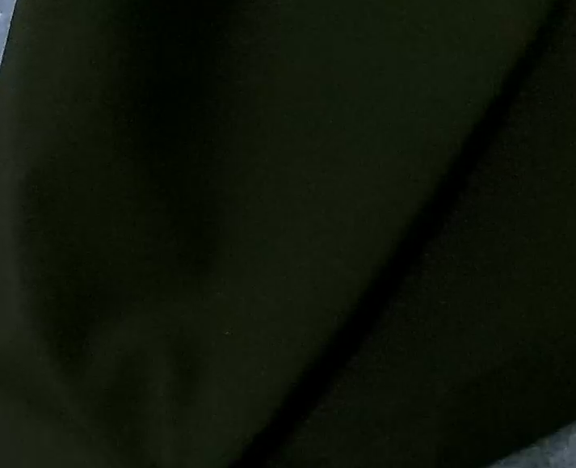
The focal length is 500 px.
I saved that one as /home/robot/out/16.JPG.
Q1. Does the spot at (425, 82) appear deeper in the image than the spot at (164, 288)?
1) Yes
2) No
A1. 2)

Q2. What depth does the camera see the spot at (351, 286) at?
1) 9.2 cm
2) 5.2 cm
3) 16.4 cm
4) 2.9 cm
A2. 1)

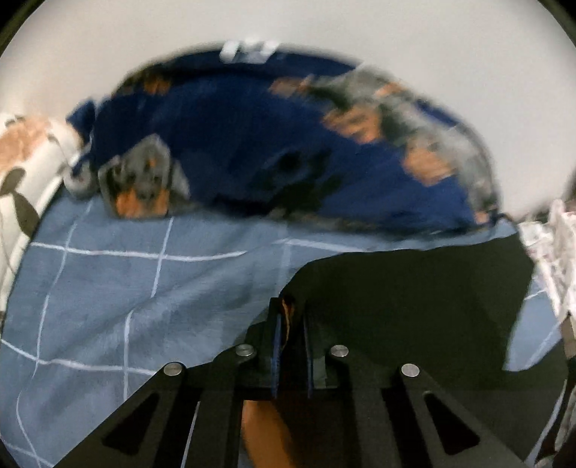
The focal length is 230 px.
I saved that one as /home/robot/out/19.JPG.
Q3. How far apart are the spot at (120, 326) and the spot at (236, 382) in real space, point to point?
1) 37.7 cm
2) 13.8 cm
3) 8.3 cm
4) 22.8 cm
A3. 2)

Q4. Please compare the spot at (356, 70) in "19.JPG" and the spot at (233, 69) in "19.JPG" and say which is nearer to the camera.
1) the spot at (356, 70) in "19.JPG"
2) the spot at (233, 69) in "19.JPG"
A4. 2)

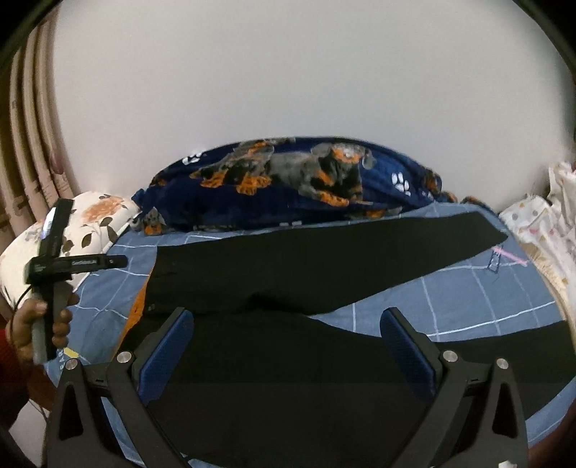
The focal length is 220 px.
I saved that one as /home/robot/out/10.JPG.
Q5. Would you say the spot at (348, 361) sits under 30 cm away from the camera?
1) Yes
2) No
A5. 1)

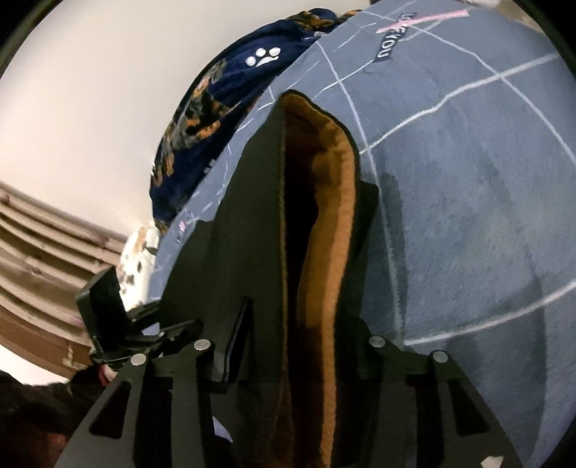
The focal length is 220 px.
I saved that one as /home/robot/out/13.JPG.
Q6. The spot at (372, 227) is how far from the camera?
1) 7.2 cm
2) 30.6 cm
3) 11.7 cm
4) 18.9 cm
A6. 3)

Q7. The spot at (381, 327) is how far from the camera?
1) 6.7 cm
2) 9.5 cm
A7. 2)

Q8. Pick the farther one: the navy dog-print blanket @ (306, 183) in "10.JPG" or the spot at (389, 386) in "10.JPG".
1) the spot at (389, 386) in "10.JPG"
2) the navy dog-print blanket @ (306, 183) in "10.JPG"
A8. 2)

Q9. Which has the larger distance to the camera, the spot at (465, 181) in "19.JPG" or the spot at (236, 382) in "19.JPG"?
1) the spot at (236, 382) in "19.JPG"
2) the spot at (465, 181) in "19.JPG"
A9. 2)

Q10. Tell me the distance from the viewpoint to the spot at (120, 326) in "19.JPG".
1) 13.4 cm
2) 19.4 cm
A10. 1)

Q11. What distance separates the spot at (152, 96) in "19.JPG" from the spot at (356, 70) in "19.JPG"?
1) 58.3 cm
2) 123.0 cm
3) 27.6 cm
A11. 3)

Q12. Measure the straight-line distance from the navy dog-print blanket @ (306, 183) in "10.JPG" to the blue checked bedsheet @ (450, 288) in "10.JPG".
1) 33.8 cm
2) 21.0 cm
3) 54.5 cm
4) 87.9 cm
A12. 1)

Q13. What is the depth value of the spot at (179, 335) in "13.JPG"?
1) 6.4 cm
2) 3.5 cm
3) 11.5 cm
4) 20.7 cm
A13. 4)

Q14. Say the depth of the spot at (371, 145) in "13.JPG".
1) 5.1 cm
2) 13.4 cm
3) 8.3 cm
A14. 2)

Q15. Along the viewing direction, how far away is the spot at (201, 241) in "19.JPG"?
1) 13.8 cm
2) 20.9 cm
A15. 2)

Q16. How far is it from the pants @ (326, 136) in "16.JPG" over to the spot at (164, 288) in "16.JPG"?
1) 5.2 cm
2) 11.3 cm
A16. 1)

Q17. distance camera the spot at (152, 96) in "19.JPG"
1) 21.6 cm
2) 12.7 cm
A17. 1)

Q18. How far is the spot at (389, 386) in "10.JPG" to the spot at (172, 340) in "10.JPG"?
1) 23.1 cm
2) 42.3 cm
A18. 1)

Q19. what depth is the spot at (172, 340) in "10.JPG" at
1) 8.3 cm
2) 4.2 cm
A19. 1)

